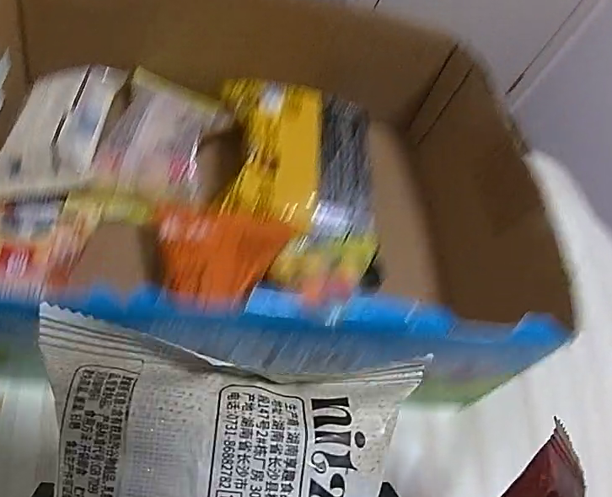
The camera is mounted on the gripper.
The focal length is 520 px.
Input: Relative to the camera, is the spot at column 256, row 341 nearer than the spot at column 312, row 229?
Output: yes
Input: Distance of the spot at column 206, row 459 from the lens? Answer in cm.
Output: 8.8 cm
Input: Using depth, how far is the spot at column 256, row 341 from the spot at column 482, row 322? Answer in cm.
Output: 16.9 cm
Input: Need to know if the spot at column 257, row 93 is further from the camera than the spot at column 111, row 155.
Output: yes
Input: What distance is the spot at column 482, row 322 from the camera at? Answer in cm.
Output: 31.3 cm
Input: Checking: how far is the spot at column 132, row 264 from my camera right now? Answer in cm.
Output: 29.4 cm
